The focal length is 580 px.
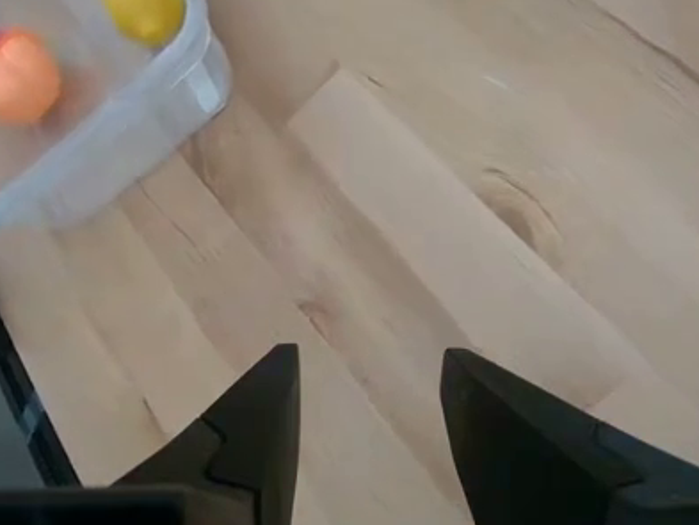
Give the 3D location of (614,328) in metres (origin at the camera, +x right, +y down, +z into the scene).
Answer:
(0.101, 0.025, 0.229)

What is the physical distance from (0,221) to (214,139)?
0.370ft

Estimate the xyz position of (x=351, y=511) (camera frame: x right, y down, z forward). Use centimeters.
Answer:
(0.0, 10.5, 24.3)

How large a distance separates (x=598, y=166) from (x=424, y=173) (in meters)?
0.071

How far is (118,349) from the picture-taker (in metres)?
0.298

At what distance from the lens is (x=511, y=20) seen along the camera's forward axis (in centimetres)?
27.0

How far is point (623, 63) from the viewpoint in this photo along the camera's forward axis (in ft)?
0.820

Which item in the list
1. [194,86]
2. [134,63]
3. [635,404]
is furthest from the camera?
[134,63]

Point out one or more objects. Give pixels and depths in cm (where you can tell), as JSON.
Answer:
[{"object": "pink peach", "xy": [15, 79], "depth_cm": 31.1}, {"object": "clear tupperware", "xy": [127, 118]}]

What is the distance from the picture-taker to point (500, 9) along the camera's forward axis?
0.893 feet

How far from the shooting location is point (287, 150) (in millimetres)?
292

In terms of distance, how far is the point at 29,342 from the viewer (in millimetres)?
318

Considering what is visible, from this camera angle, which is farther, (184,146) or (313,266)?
(184,146)

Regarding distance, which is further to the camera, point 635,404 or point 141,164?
point 141,164

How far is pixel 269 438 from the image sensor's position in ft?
0.225

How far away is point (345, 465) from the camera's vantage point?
24.8cm

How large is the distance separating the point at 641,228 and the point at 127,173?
24.4 centimetres

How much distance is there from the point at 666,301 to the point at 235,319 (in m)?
0.183
